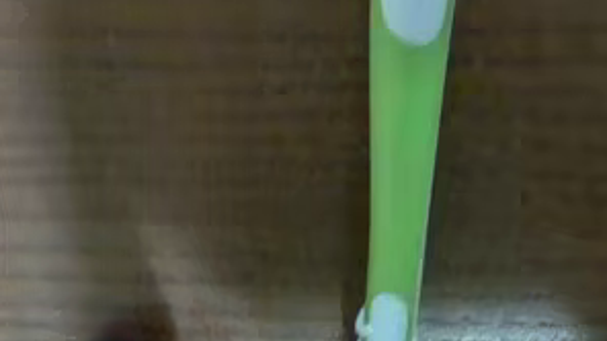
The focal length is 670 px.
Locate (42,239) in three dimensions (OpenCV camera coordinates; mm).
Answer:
(-37, 10, 101)

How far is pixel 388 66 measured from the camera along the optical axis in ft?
0.27

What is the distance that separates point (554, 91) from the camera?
83 mm

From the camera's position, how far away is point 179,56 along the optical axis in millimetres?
90

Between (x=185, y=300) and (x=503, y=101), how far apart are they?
53mm

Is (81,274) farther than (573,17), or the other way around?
(81,274)

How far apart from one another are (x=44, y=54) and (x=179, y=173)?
0.91 inches

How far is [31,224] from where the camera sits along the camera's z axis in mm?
101

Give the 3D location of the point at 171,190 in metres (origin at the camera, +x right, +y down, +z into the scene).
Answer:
(-0.018, 0.003, 0.095)

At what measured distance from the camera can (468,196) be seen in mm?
88

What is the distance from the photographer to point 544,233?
0.287 feet

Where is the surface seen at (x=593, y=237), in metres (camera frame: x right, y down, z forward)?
(0.040, 0.009, 0.087)

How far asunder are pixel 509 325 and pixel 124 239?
0.185 ft

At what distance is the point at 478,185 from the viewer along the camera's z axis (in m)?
0.09

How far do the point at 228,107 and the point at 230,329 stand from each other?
0.03 meters

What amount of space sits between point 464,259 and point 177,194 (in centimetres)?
4.1

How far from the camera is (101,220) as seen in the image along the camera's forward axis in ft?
0.32

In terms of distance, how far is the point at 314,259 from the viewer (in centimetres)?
9.4

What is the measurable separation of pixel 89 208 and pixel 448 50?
5.4 cm
